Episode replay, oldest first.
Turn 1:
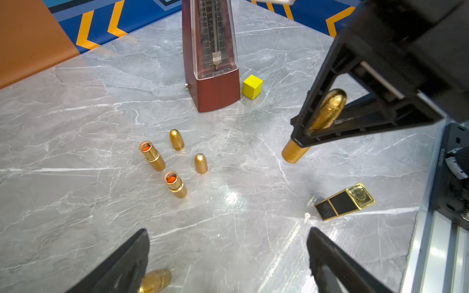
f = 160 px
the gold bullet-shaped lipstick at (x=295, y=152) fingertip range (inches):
3.8
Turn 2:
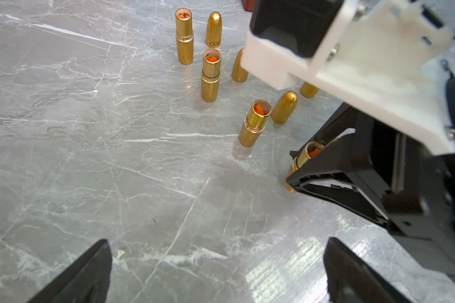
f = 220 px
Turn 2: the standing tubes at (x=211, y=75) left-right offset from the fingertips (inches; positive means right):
-0.3
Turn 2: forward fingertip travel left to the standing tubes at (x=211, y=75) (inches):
5.5
